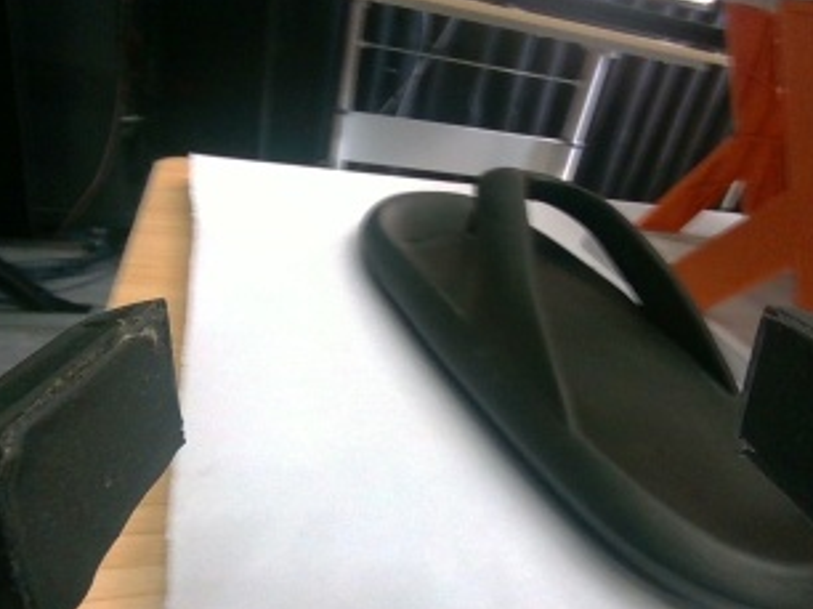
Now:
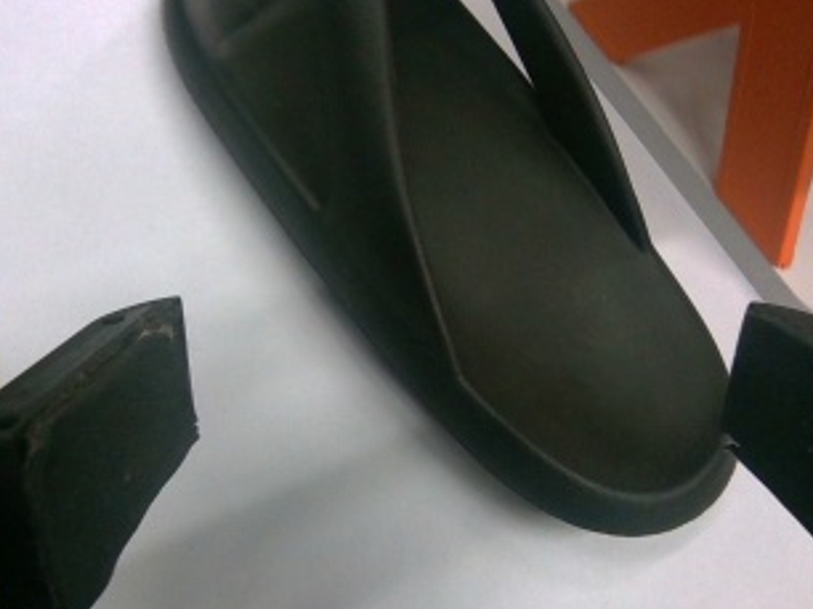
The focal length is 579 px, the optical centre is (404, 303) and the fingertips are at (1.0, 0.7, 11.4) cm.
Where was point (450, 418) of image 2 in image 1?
[562, 469]
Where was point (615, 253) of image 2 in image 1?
[712, 402]
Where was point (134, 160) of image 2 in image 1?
[324, 305]
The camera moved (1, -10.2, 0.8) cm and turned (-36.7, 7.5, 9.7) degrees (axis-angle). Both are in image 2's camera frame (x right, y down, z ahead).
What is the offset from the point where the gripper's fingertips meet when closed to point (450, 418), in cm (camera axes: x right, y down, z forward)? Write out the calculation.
Match in image 1: (562, 469)
Lens distortion: small
Without the rotation = (562, 469) rotated by (36.7, -7.5, -9.7) degrees = (478, 62)
Disparity in y = 62 - 418 = -356 px
Pixels from centre = 62 - 303 = -241 px
Depth = (focal length * move down - pixels from centre * move ahead) / disparity = (579 * (-10.2) - (-241) * 0.8) / (-356) = (-5905.8 - (-192.8)) / (-356) = -5713 / (-356) = 16.0 cm
Right of the camera = (x - centre x) * depth / focal length = (450 - 404) * 16.0 / 579 = 1.3 cm
Down from the camera = (y - centre y) * depth / focal length = (418 - 303) * 16.0 / 579 = 3.2 cm
From the fingertips = (right, down, depth) - fingertips = (1.3, 3.2, 16.0) - (1.0, 0.7, 11.4) = (0.3, 2.5, 4.6) cm
Between the fingers? no
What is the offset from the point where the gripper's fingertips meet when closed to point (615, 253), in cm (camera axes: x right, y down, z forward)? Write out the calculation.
Match in image 1: (712, 402)
Lens distortion: small
Without the rotation = (712, 402) rotated by (36.7, -7.5, -9.7) degrees = (631, -39)
Disparity in y = -39 - 253 = -292 px
Pixels from centre = -39 - 303 = -342 px
Depth = (focal length * move down - pixels from centre * move ahead) / disparity = (579 * (-10.2) - (-342) * 0.8) / (-292) = (-5905.8 - (-273.6)) / (-292) = -5632.2 / (-292) = 19.3 cm
Right of the camera = (x - centre x) * depth / focal length = (615 - 404) * 19.3 / 579 = 7.0 cm
Down from the camera = (y - centre y) * depth / focal length = (253 - 303) * 19.3 / 579 = -1.7 cm
From the fingertips = (right, down, depth) - fingertips = (7.0, -1.7, 19.3) - (1.0, 0.7, 11.4) = (6.0, -2.4, 7.9) cm
Between the fingers? no
